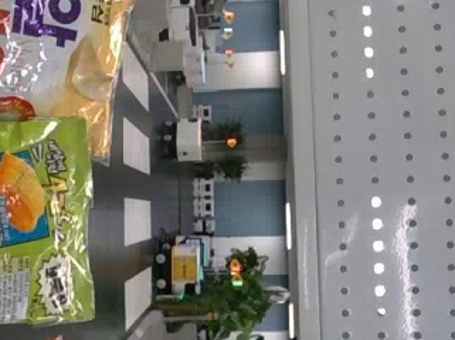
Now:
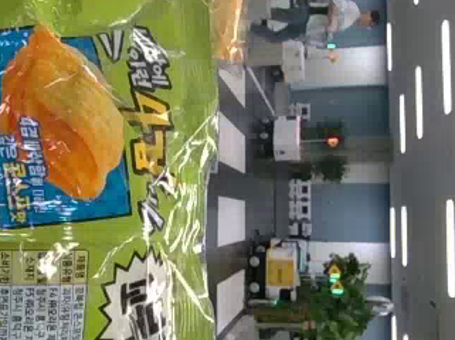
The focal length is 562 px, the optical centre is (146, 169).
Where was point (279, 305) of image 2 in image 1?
[185, 299]
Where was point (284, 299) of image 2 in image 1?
[189, 293]
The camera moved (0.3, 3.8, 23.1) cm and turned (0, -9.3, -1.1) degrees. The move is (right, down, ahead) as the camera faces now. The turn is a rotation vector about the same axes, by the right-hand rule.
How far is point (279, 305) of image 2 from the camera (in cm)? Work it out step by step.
Match in image 1: (185, 299)
Lens distortion: small
Corrected for the turn = (185, 299) rotated by (0, 9.3, 1.1) degrees = (276, 304)
Shift in x = 276 - 279 = -3 px, too small to triangulate
Depth ≈ 710.2 cm
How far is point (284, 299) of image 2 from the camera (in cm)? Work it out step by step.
Match in image 1: (189, 293)
Lens distortion: small
Corrected for the turn = (189, 293) rotated by (0, 9.3, 1.1) degrees = (280, 298)
Shift in x = 280 - 284 = -4 px, too small to triangulate
Depth ≈ 724.6 cm
